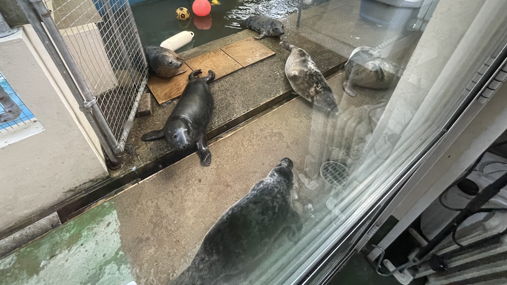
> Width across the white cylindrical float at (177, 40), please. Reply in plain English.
Approximately 0.19 meters.
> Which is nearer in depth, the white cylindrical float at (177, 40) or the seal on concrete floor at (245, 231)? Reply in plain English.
The seal on concrete floor, it seems.
